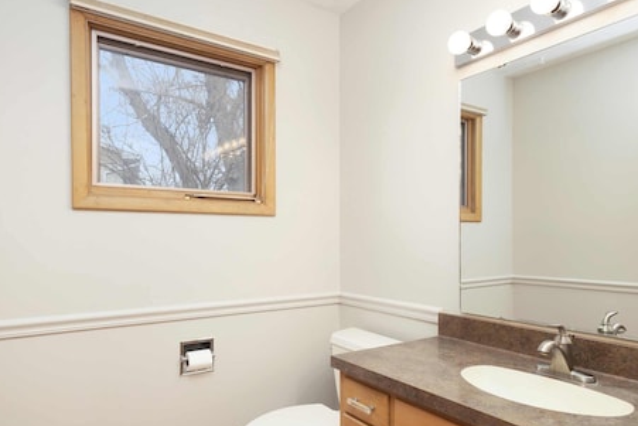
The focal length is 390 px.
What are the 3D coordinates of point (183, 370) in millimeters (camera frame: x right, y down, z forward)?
(-631, 729, 1716)

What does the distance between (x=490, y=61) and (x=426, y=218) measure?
0.68 m

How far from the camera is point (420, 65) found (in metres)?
1.92

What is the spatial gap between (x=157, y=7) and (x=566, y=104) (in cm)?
168

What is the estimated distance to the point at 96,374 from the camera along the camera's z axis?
152cm

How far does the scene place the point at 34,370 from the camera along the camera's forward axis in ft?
4.59

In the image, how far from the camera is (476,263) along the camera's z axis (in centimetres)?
167

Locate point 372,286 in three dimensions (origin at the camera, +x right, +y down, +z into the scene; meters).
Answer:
(0.28, 0.40, 2.10)

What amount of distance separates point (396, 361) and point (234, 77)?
1607 mm

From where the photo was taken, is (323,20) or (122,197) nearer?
(122,197)

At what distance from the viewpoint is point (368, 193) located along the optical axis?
84.8 inches

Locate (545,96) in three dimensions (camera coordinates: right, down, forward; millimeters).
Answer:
(798, -404, 1512)

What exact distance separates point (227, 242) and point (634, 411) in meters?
1.56

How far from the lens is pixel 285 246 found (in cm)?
210

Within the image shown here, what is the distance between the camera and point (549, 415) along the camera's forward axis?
0.92 m

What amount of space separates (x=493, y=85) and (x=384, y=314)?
1.14 meters

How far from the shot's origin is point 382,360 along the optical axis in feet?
4.36

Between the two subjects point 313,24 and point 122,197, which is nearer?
point 122,197

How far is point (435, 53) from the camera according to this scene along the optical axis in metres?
1.86

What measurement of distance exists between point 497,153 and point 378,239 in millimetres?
698

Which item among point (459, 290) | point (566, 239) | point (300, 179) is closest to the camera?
point (566, 239)

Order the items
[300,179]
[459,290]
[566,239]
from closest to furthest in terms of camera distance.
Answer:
1. [566,239]
2. [459,290]
3. [300,179]
